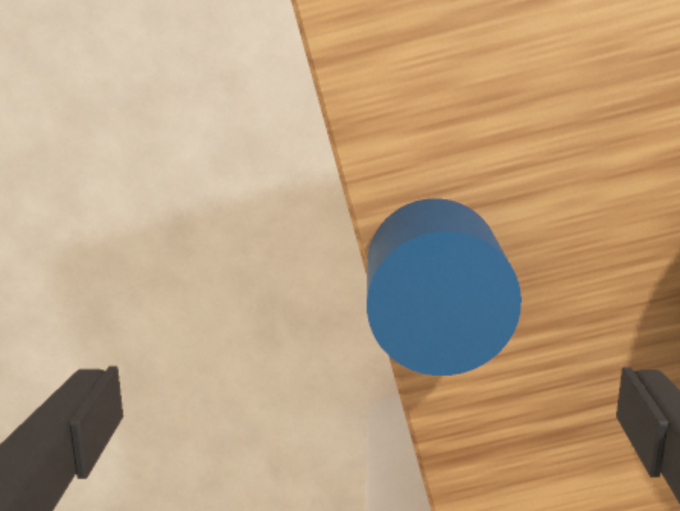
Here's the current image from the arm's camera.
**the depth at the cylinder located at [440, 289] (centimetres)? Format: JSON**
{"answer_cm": 22.2}

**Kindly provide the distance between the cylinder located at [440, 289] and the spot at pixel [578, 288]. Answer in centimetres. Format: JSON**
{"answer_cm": 6.9}

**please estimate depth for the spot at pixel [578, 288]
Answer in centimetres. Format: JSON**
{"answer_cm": 26.3}

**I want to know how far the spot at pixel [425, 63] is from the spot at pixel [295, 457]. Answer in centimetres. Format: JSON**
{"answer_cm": 93.0}

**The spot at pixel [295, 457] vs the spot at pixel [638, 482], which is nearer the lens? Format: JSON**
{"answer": "spot at pixel [638, 482]"}

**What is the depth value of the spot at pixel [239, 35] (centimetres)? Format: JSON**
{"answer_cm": 91.5}

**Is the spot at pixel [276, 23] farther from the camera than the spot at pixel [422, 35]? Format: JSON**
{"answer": true}

